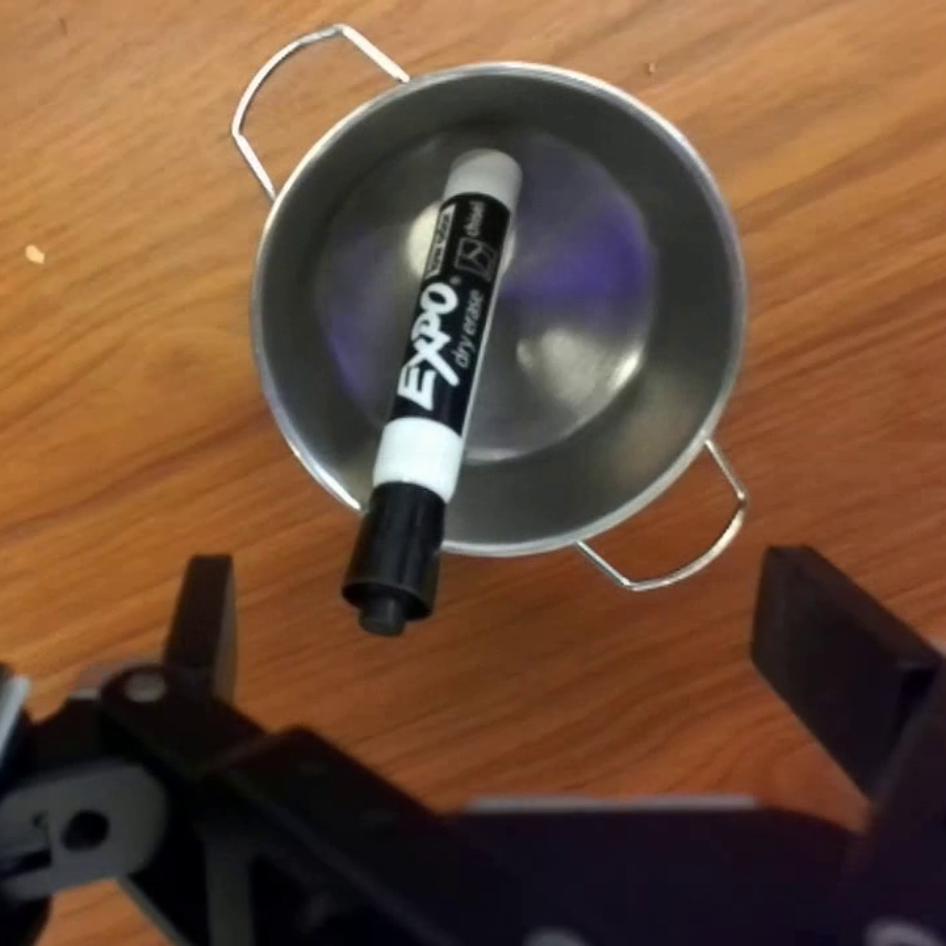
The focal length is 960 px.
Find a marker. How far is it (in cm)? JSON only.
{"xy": [388, 580], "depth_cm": 17.0}
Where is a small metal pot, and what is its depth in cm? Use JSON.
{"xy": [622, 304], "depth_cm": 24.1}
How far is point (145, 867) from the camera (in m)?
0.114
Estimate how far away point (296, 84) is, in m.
0.250
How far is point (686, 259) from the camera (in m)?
0.202
